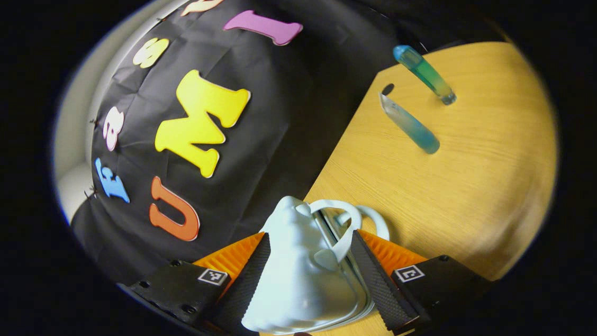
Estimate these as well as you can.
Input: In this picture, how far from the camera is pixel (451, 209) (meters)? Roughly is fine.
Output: It's about 0.15 meters away.
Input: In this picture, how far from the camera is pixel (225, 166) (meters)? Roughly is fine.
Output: It's about 0.51 meters away.
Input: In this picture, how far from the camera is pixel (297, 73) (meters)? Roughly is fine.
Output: It's about 0.46 meters away.
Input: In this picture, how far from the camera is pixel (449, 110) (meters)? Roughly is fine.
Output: It's about 0.20 meters away.
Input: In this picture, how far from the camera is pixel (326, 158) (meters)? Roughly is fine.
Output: It's about 0.55 meters away.
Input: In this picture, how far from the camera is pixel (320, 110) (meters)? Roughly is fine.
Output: It's about 0.50 meters away.
